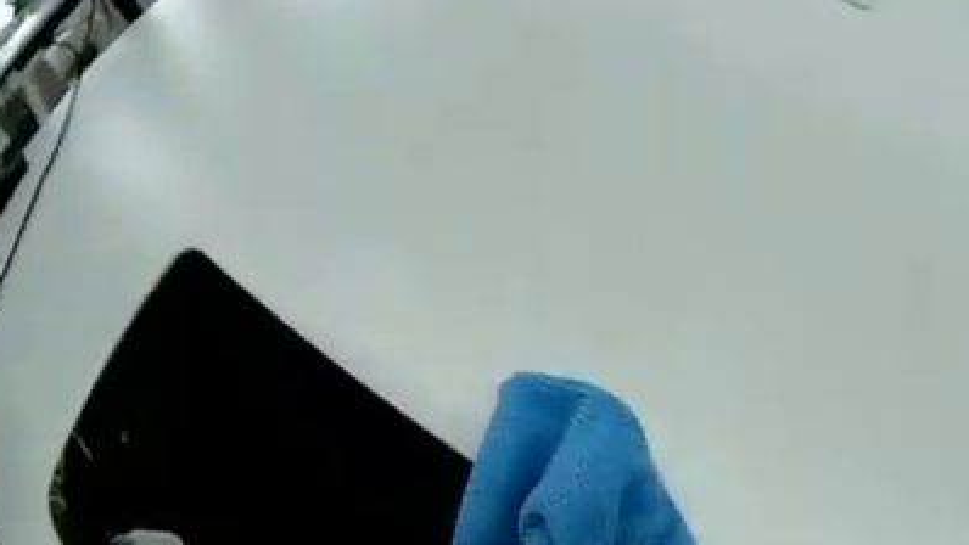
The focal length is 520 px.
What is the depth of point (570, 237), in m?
0.174
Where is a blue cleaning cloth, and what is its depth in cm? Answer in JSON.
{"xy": [568, 499], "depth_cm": 10.1}
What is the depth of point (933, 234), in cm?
15.8
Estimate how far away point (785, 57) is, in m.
0.202
